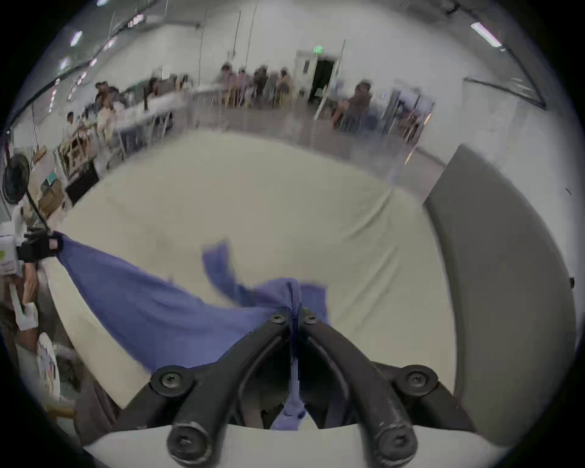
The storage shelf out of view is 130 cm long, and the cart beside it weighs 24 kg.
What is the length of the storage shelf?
The storage shelf is 130 cm long.
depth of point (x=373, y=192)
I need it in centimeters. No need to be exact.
90 centimeters
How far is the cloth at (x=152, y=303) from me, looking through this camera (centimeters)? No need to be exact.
29 centimeters
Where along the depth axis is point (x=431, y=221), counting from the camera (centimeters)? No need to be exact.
82 centimeters
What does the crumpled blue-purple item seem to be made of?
Soft fabric
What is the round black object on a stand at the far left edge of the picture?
An electric fan
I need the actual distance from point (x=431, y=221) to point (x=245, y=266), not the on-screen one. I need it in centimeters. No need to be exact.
104 centimeters
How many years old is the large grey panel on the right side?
The photo can't show how old the grey panel is.
